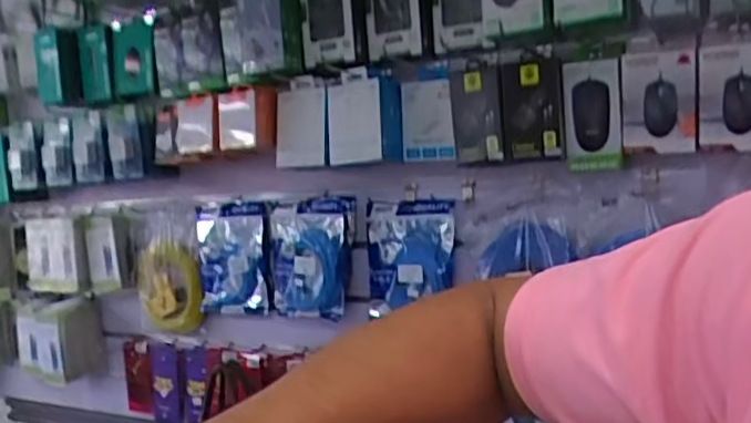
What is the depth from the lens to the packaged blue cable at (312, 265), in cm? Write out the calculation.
Edges: (312, 197), (312, 317)
Actual size across the line of sight ≈ 22.3 cm
Apparent size = 317 - 197 = 120 px
Focal length ≈ 700 px
Distance from the camera = focal length × actual size / apparent size = 700 × 22.3 / 120 = 130.1 cm
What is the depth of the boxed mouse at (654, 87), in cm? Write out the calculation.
Edges: (655, 38), (657, 152)
Actual size across the line of sight ≈ 16.9 cm
Apparent size = √((657 - 655)² + (152 - 38)²) = 114 px
Distance from the camera = focal length × actual size / apparent size = 700 × 16.9 / 114 = 103.8 cm
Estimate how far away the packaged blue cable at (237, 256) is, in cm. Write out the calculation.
Edges: (231, 200), (235, 313)
Actual size across the line of sight ≈ 22.1 cm
Apparent size = √((235 - 231)² + (313 - 200)²) = 113 px
Distance from the camera = focal length × actual size / apparent size = 700 × 22.1 / 113 = 136.9 cm
